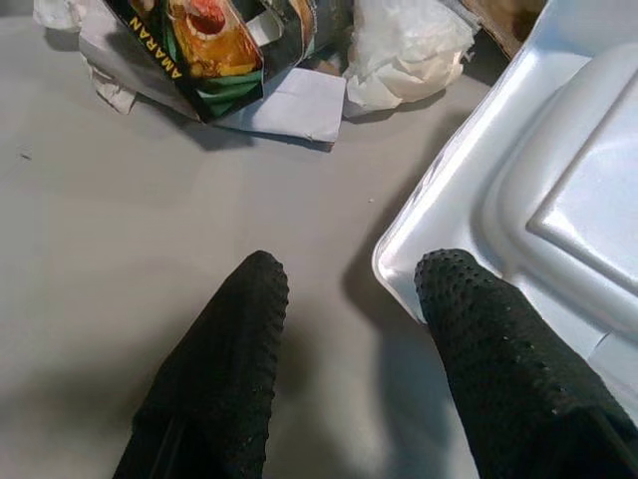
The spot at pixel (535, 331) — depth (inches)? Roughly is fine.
About 3 inches.
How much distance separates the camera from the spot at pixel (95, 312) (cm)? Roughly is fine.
13 centimeters or so.
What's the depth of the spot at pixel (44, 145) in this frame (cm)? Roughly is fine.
It's roughly 15 centimeters from the lens.
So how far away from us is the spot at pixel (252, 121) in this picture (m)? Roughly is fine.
Estimated at 0.16 meters.
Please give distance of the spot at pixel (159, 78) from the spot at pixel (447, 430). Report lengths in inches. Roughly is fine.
My estimate is 6 inches.
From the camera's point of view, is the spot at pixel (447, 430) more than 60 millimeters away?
yep
